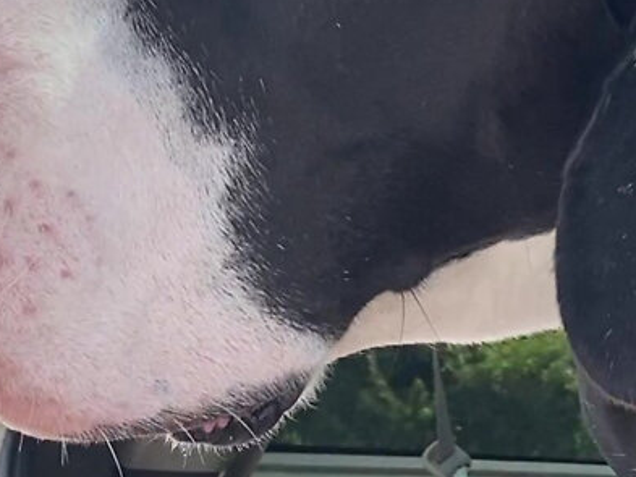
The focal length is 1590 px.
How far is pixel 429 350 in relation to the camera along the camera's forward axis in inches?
124

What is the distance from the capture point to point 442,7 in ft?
6.13

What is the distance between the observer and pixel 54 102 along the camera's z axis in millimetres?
1666

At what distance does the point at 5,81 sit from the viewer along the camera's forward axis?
164cm

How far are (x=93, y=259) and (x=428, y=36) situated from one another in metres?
0.47

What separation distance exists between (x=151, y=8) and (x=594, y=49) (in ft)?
1.93

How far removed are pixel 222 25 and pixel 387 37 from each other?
0.19 meters

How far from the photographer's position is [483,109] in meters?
1.94

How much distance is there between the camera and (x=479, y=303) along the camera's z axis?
218 cm

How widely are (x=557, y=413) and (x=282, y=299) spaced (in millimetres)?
2831

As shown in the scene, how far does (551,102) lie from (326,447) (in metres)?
1.74

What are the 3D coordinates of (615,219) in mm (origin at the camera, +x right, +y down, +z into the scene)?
(342, -21, 1813)

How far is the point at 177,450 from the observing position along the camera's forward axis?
9.18 ft

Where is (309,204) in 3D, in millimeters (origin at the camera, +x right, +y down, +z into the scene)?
(-8, -39, 1839)

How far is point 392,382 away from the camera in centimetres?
370

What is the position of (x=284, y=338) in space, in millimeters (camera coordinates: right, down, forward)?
(-37, 114, 1865)

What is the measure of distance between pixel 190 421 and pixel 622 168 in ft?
1.87

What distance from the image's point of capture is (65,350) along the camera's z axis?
172 cm
